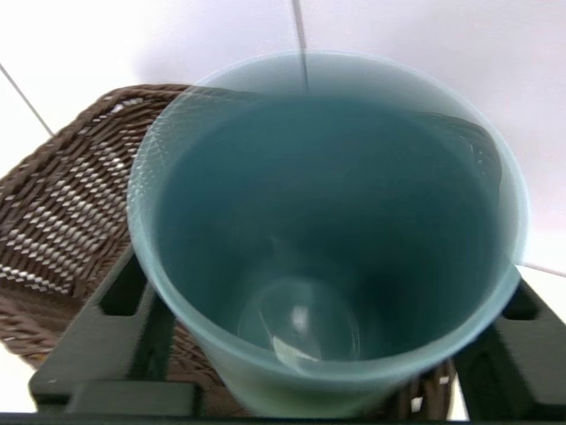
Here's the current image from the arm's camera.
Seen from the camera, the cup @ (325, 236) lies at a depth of 15 cm.
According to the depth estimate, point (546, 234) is 23 cm from the camera.
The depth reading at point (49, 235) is 28 cm.
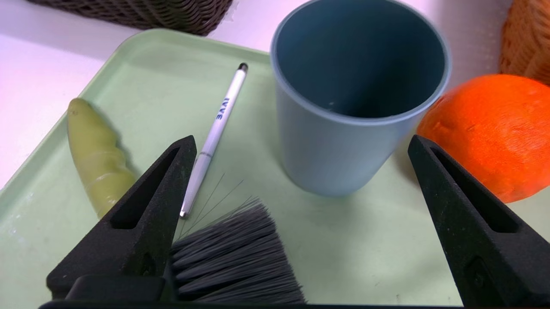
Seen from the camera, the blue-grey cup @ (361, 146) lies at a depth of 12 cm.
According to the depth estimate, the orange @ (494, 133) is 13 cm from the camera.
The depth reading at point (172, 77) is 25 cm.
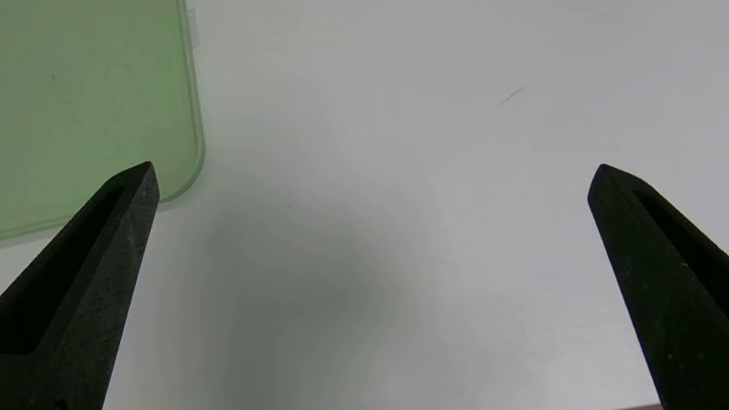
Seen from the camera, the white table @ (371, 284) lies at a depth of 34 cm.
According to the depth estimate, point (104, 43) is 39 cm from the camera.
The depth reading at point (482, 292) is 33 cm.
